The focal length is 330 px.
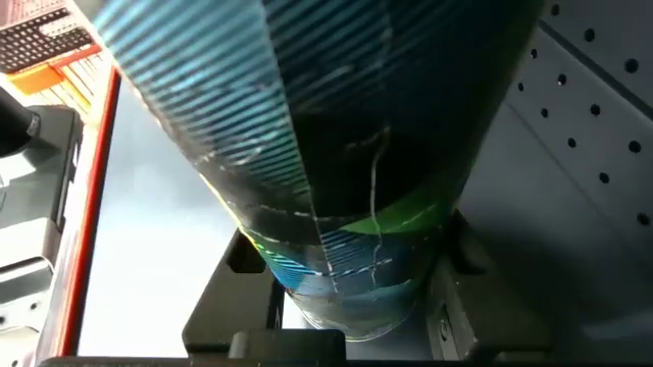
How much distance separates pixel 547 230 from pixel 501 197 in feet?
0.097

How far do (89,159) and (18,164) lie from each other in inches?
10.70

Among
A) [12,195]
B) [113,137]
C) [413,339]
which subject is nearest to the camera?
[413,339]

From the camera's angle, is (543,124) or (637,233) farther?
(543,124)

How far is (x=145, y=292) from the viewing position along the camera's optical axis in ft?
0.642

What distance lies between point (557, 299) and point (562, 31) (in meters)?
0.140

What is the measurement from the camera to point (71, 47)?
0.650 m

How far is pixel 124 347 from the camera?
0.581 ft

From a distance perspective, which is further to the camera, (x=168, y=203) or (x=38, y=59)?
(x=38, y=59)

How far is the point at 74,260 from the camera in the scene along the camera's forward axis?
0.681 feet

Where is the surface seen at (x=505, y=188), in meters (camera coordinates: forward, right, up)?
(0.201, 0.108, -0.003)

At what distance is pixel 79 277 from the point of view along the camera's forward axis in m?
0.201

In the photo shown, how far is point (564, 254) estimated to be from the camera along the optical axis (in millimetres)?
175

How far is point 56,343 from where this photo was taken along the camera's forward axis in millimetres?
177

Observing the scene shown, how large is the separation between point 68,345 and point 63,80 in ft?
2.316

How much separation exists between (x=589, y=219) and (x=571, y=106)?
0.063 m

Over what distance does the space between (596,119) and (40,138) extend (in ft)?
2.021

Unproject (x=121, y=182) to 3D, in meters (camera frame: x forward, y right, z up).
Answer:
(0.241, -0.149, 0.000)

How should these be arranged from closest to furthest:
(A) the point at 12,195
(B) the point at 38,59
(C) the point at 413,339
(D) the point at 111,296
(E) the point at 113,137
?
(C) the point at 413,339 → (D) the point at 111,296 → (E) the point at 113,137 → (A) the point at 12,195 → (B) the point at 38,59

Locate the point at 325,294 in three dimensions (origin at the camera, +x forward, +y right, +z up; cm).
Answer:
(8.4, 0.0, -2.8)

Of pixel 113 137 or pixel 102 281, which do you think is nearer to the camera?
pixel 102 281

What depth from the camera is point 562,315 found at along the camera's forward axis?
0.530 feet

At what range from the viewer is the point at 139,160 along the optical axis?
0.828 ft
